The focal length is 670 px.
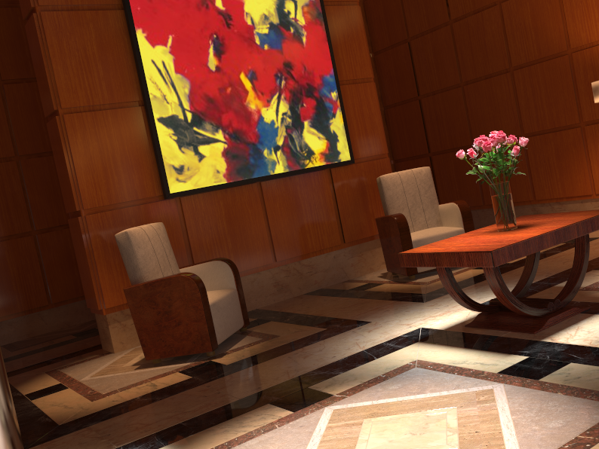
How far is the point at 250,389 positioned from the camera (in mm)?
3668

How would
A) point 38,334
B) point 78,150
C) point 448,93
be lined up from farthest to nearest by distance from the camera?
point 448,93
point 38,334
point 78,150

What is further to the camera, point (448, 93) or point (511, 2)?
point (448, 93)

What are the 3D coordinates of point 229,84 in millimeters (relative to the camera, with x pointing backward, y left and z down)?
(-5953, 618, -1243)

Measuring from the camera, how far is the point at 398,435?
2638 millimetres

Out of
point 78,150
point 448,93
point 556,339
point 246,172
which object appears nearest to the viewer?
point 556,339

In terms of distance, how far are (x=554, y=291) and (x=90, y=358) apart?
3.58m

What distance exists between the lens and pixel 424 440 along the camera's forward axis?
254cm

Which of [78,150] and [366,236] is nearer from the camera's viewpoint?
[78,150]

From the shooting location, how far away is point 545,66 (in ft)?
24.2

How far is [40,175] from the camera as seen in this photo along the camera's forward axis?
7238mm

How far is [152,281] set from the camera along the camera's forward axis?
4630mm

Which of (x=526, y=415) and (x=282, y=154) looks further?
(x=282, y=154)

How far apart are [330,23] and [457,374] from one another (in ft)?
14.5

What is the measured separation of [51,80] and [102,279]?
5.24 ft

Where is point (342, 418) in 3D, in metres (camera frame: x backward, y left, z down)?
(-2.95, -0.19, 0.86)

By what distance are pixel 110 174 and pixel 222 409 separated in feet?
8.69

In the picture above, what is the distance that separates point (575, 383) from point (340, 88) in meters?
4.47

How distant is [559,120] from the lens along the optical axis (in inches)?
290

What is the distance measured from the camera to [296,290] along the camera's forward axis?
20.7ft

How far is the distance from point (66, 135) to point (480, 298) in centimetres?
338

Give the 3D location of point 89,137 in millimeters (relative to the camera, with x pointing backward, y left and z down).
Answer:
(-5352, 1657, -689)

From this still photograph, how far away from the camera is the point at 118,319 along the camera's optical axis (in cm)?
544
